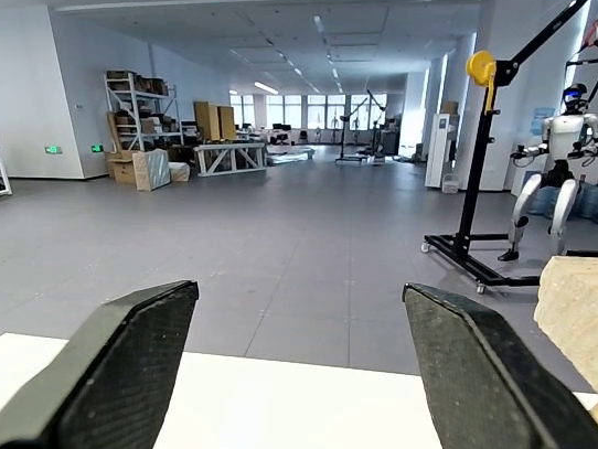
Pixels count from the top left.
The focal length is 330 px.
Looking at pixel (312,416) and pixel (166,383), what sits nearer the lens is pixel (166,383).
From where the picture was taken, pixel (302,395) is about 342 mm away.
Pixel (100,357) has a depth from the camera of 60 mm.
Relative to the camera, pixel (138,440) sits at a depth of 67 mm.
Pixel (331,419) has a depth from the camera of 312 mm.
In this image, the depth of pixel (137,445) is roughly 67 mm.
